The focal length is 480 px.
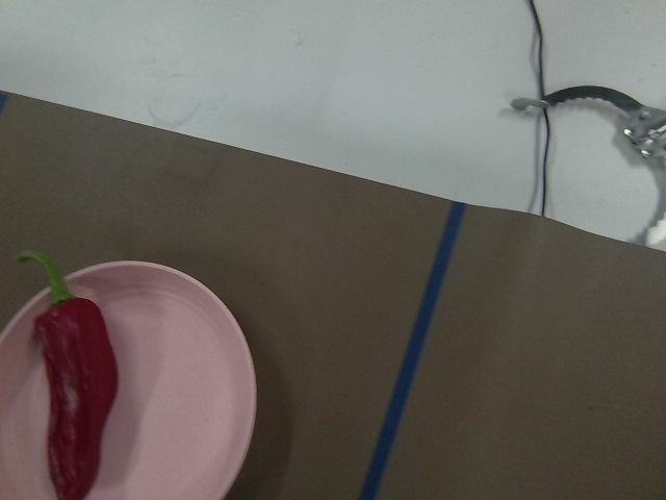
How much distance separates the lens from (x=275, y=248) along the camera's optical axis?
35.9cm

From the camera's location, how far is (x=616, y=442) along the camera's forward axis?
30.4 centimetres

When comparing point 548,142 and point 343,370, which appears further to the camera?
point 548,142

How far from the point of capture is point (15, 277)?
38.1 cm

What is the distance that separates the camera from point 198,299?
34.2 centimetres

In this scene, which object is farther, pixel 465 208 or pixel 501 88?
pixel 501 88

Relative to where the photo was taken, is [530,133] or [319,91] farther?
[319,91]

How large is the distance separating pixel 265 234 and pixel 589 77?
13.75 inches

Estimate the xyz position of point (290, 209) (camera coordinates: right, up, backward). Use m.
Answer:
(-0.032, 0.032, -0.364)

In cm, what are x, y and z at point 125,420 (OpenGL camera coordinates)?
(-14.7, -11.9, -34.1)

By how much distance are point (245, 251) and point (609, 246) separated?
0.256 meters

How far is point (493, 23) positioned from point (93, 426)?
50.1cm

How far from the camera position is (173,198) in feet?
1.241

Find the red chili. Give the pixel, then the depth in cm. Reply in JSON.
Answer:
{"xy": [73, 391], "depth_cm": 31.0}

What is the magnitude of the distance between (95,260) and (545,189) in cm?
39.0

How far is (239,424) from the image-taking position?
323 millimetres

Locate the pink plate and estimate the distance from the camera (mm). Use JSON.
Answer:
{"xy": [199, 386], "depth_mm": 339}

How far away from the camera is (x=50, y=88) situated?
1.748 ft

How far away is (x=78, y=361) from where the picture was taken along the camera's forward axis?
1.029ft
